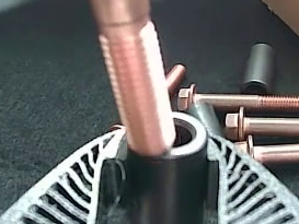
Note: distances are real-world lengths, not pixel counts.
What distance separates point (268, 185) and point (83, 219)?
0.039 meters

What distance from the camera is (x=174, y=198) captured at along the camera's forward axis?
0.123m

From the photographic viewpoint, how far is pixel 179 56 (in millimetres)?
341

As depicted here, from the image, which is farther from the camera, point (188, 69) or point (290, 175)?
point (188, 69)

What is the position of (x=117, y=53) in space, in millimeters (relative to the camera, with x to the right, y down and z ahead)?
(-7, -12, 105)

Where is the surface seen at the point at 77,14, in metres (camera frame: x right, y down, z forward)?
(-0.059, -0.080, 0.404)

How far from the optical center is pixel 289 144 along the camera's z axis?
263 mm

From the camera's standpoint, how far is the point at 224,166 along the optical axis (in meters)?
0.119

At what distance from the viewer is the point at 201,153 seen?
120 mm

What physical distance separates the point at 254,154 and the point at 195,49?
0.113 meters

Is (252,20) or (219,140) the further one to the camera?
(252,20)

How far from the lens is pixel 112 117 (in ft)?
1.019

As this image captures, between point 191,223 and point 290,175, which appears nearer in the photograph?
point 191,223

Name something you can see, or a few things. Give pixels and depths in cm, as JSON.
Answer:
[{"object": "loose black sleeve", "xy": [258, 69], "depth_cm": 28.9}]

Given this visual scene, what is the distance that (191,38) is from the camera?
1.152 ft

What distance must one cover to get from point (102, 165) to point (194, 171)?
0.022 meters

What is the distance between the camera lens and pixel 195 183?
0.402ft

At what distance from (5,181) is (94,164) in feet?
0.635
